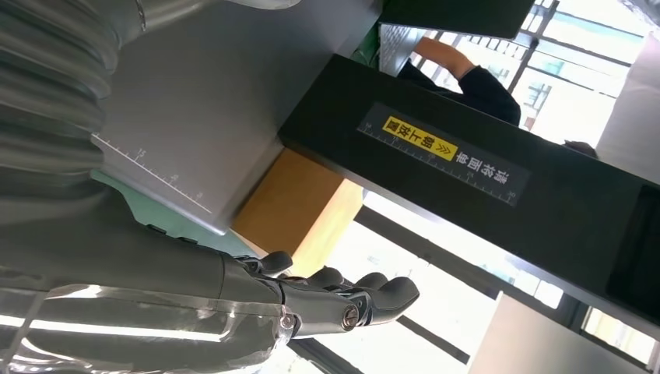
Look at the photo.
Q1. Ranking the surface at (494, 89) and the surface at (324, 90) by distance from the camera, which comes out farther? Reply in plain English.
A1. Of the surface at (494, 89) and the surface at (324, 90), the camera is farther from the surface at (494, 89).

Q2. Is the surface at (600, 255) nearer to the point the photo was taken from than the surface at (506, 114)?
A2. yep

Q3. What's the 3D distance the surface at (517, 178) to the surface at (506, 114)? I need it in cm. Reply in plain English.
A3. Going straight from the surface at (517, 178) to the surface at (506, 114) covers 80.1 centimetres.

Q4. depth of the surface at (435, 161)
I need it in cm. Reply in plain English.
A4. The camera's distance to the surface at (435, 161) comes out to 40.0 centimetres.

Q5. How far does the camera sit from the surface at (528, 192)? I need it in cm. Reply in plain English.
A5. From where the picture was taken, the surface at (528, 192) is about 37.3 centimetres away.

